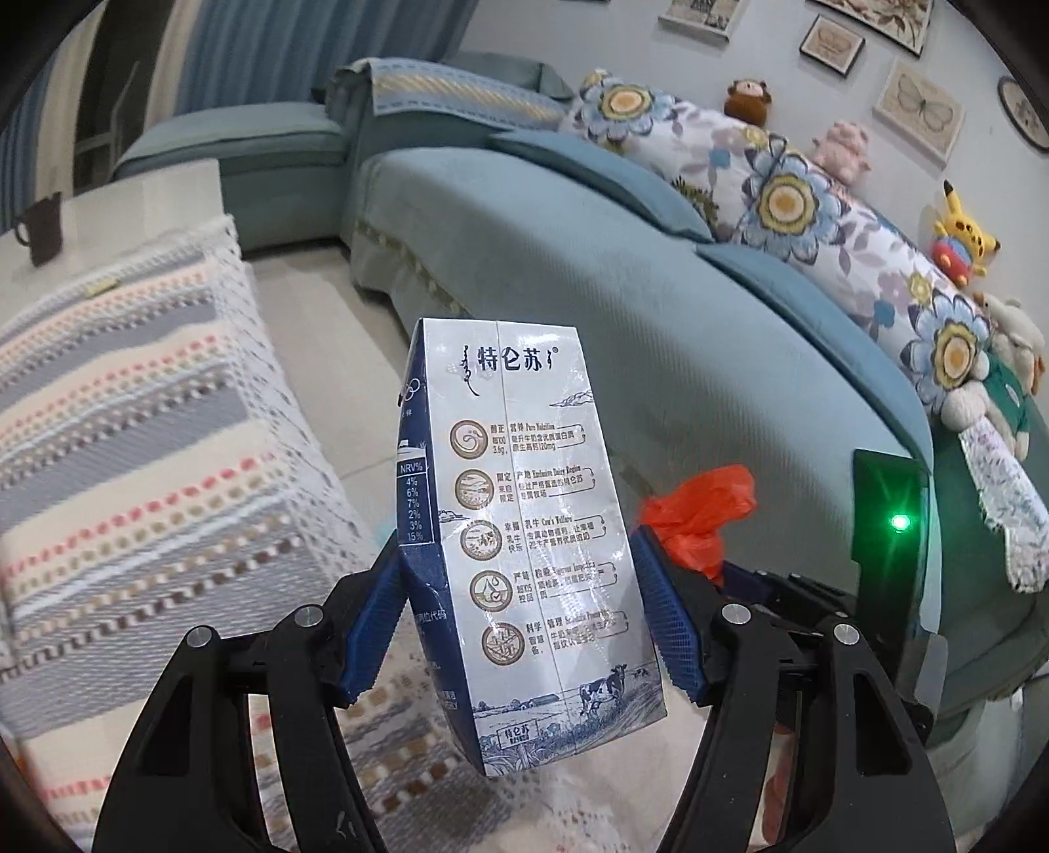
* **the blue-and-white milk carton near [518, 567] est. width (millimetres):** 61
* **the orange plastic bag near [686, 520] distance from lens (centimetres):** 23
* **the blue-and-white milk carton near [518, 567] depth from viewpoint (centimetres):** 10
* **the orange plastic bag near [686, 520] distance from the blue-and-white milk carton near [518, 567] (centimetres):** 17
